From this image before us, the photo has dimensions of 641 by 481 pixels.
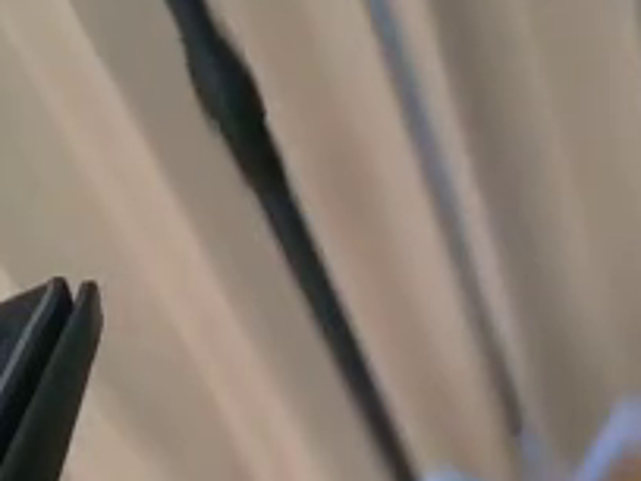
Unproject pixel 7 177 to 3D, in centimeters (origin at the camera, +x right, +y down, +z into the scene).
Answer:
(-26.3, -5.0, 88.9)

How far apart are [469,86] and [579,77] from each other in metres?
0.092

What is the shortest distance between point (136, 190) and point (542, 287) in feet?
1.297

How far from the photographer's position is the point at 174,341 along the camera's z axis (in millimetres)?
1016

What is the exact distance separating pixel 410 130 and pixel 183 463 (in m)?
0.489

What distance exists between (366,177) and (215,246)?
0.151 m

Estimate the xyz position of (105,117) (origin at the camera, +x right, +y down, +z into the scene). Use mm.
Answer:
(-170, -95, 840)

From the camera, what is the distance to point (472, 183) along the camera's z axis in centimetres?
89.8

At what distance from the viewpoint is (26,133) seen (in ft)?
2.818

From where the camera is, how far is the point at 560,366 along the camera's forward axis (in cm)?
106.0

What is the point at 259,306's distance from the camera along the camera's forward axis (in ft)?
3.209

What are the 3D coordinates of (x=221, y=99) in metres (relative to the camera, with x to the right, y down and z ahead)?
(-0.053, -0.074, 0.565)

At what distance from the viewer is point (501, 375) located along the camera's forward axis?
1034 mm

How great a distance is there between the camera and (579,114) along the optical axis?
87.2 cm

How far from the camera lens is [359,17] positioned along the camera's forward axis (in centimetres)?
80.1

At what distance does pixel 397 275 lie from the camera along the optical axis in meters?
0.956
